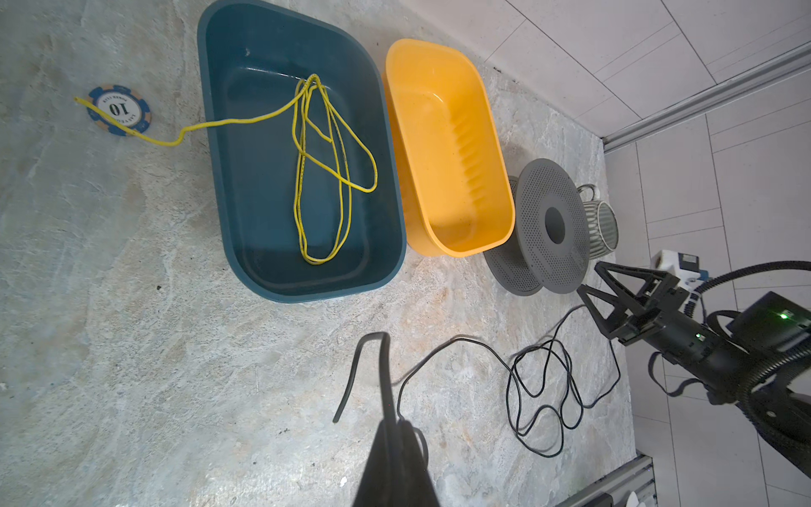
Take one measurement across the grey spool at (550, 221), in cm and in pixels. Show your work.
Actual size ≈ 19.7 cm
Opposite edges: (539, 159), (564, 293)
Size in the image = √((564 - 539)² + (293 - 159)²) = 136 px
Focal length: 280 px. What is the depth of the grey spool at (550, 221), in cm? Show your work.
Distance = focal length × actual size / size in the image = 280 × 19.7 / 136 = 40.6 cm
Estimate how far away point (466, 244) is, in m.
0.38
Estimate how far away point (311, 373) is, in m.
0.29
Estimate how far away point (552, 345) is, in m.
0.51
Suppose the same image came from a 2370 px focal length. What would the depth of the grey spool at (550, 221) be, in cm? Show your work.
Distance = focal length × actual size / size in the image = 2370 × 19.7 / 136 = 343.3 cm
